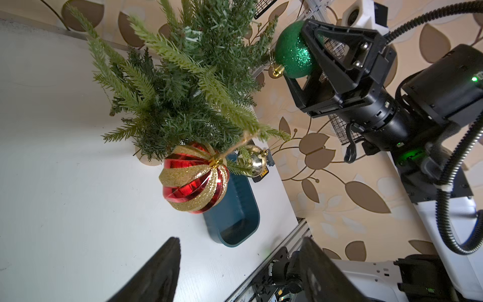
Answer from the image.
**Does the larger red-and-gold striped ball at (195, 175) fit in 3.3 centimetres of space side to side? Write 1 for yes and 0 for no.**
0

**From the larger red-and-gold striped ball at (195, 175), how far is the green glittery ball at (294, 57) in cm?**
17.4 centimetres

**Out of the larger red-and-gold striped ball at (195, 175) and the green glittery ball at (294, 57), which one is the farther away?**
the green glittery ball

